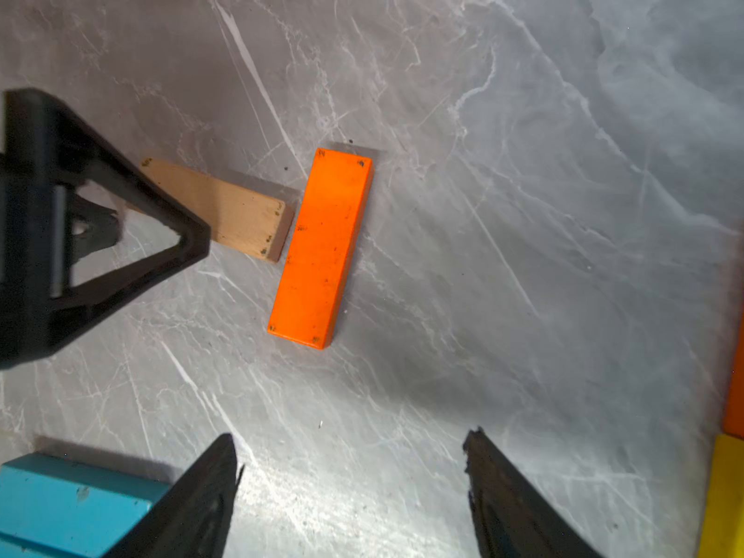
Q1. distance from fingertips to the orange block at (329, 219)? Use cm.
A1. Close to 9.5 cm.

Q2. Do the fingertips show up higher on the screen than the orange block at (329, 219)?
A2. No.

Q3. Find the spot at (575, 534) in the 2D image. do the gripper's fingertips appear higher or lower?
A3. In the 2D image, the gripper's fingertips appear higher than the spot at (575, 534).

